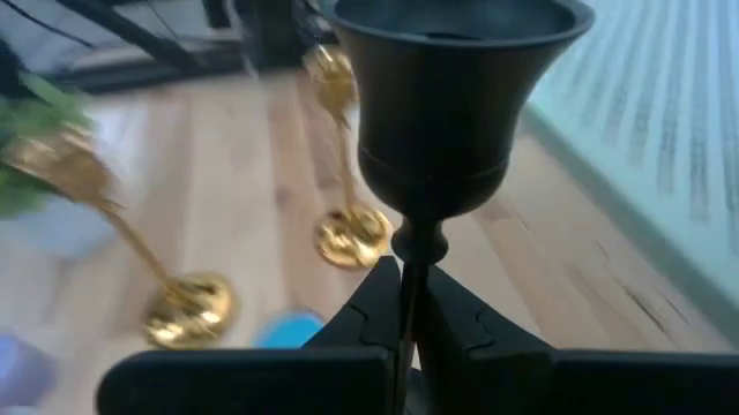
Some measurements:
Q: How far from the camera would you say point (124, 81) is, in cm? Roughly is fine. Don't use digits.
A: fifty-four centimetres
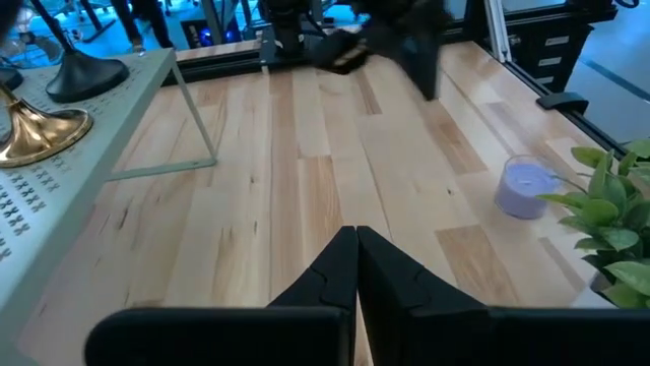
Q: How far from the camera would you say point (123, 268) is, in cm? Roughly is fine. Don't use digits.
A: thirty-three centimetres
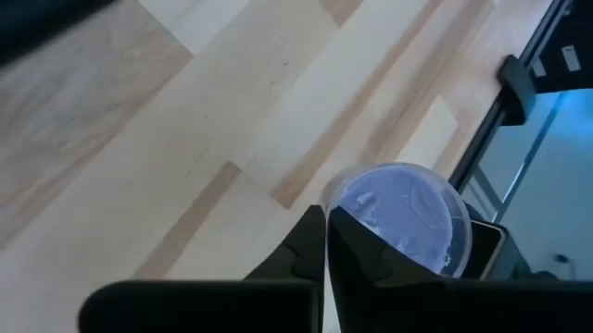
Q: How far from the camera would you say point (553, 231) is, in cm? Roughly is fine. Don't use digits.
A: two hundred ten centimetres
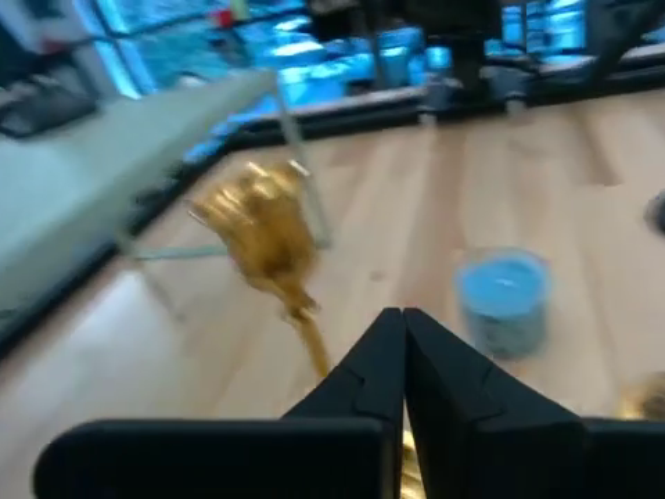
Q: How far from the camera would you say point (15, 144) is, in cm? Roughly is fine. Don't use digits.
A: thirty-four centimetres
